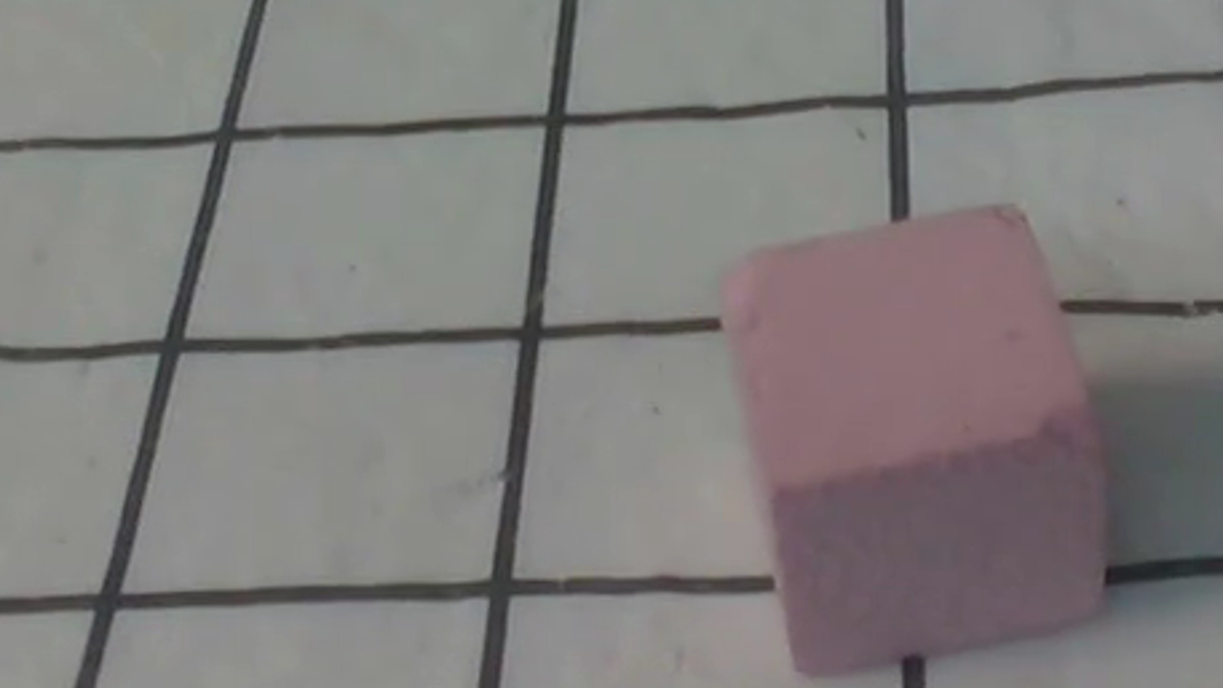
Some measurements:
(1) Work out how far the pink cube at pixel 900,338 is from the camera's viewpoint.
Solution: The z-distance from the camera to the pink cube at pixel 900,338 is 25.8 centimetres.
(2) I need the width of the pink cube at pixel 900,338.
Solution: A gripper closing on the pink cube at pixel 900,338 needs an opening of about 3.4 centimetres.
